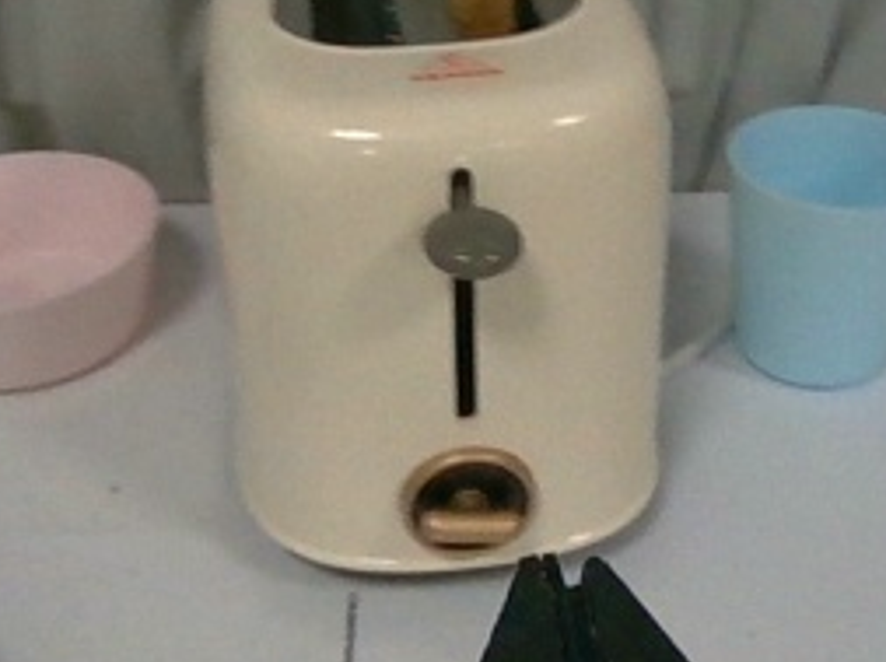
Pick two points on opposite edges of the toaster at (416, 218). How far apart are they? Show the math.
True size ≈ 12.5 cm
Opposite edges: (215, 218), (667, 218)
Size in the image = 667 - 215 = 452 px
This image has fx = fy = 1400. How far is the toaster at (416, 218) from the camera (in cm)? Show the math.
Depth = focal length × true size / size in the image = 1400 × 12.5 / 452 = 38.7 cm
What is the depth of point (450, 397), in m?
0.385
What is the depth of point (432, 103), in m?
0.355
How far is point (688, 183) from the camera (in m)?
0.634
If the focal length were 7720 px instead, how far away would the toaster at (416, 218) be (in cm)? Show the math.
Depth = focal length × true size / size in the image = 7720 × 12.5 / 452 = 213.5 cm
